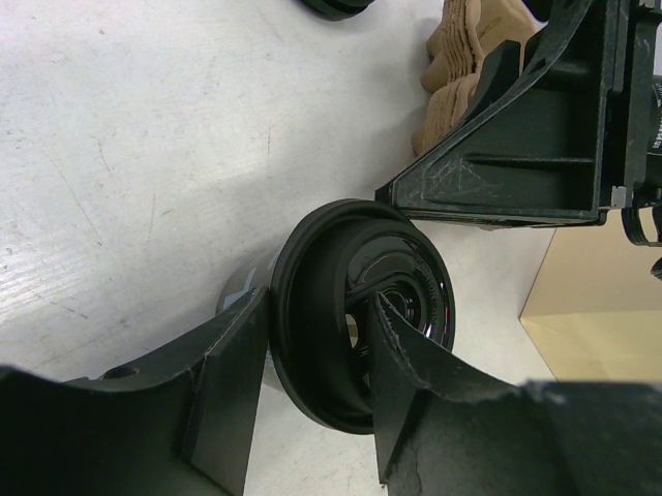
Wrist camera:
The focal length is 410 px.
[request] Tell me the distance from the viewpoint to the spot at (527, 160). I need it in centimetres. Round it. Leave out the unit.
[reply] 16
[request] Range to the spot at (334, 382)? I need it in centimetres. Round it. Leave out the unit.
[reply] 13
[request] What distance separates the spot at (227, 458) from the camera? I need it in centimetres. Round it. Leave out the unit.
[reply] 9
